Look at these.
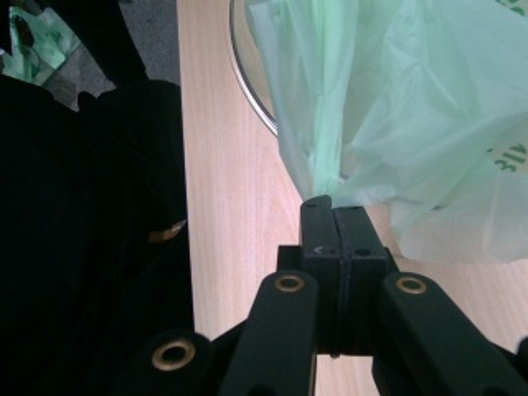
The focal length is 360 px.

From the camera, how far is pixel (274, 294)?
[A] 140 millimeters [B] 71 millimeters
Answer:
[B] 71 millimeters
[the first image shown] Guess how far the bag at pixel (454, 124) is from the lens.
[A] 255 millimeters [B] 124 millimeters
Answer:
[B] 124 millimeters
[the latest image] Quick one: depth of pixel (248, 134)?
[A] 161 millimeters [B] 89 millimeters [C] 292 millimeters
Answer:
[C] 292 millimeters
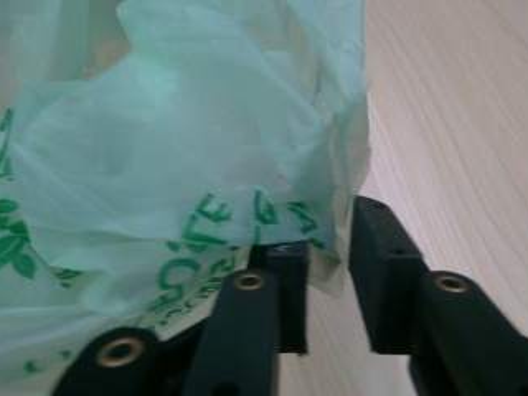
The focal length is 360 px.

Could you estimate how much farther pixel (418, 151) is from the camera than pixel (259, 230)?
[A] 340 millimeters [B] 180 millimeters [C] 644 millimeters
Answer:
[B] 180 millimeters
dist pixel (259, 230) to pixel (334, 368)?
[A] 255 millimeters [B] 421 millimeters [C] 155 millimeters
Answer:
[C] 155 millimeters
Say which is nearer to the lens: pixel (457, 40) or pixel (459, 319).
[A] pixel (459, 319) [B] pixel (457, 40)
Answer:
[A] pixel (459, 319)
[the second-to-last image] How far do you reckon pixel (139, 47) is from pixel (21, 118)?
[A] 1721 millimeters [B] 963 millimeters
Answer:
[B] 963 millimeters
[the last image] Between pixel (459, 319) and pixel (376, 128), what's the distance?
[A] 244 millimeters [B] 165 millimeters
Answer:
[A] 244 millimeters
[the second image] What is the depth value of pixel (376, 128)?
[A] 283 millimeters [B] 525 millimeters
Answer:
[A] 283 millimeters
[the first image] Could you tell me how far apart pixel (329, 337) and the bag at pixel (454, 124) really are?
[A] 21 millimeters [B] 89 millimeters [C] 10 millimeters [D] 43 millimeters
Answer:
[B] 89 millimeters
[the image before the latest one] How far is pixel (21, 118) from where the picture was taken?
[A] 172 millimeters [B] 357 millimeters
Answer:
[B] 357 millimeters
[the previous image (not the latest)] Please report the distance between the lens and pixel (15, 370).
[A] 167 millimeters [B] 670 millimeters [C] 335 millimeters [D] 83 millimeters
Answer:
[C] 335 millimeters
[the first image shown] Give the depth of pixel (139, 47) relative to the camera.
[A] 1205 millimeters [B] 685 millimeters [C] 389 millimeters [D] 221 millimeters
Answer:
[A] 1205 millimeters
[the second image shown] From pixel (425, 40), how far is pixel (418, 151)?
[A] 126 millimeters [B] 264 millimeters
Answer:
[A] 126 millimeters
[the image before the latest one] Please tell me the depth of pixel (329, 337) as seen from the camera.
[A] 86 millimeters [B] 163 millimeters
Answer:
[A] 86 millimeters
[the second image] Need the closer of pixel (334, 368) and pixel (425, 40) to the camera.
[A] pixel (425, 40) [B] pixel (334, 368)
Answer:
[B] pixel (334, 368)
